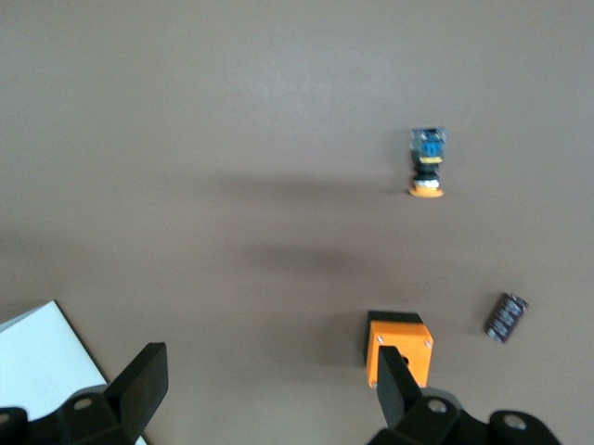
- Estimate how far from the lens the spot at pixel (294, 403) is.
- The depth is 54.8 cm.
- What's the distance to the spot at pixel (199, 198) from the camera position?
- The depth is 47.3 cm.
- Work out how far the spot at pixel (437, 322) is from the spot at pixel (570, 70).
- That's roughly 34.9 cm.
